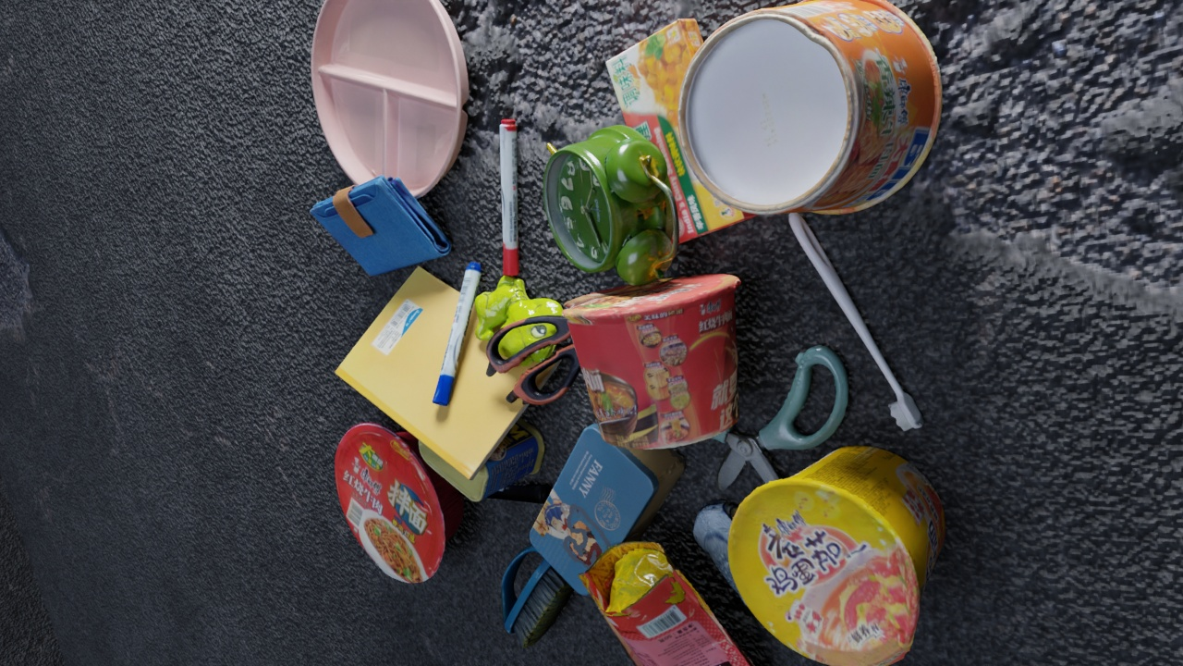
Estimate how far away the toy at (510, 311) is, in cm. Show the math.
Edge pixels: (521, 279), (521, 365)
Physical size ≈ 8.3 cm
Size in the image = 365 − 279 = 86 px
Focal length ≈ 850 px
Distance = focal length × physical size / size in the image = 850 × 8.3 / 86 = 82.0 cm
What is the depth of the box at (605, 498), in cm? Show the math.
Edge pixels: (669, 450), (577, 593)
Physical size ≈ 15.7 cm
Size in the image = √((669 − 577)² + (593 − 450)²) = 170 px
Distance = focal length × physical size / size in the image = 850 × 15.7 / 170 = 78.5 cm
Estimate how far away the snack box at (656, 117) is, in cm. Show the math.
Edge pixels: (650, 35), (715, 231)
Physical size ≈ 16.0 cm
Size in the image = √((715 − 650)² + (231 − 35)²) = 206 px
Distance = focal length × physical size / size in the image = 850 × 16.0 / 206 = 66.0 cm
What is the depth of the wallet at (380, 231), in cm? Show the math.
Edge pixels: (310, 210), (451, 249)
Physical size ≈ 15.2 cm
Size in the image = √((451 − 310)² + (249 − 210)²) = 146 px
Distance = focal length × physical size / size in the image = 850 × 15.2 / 146 = 88.5 cm
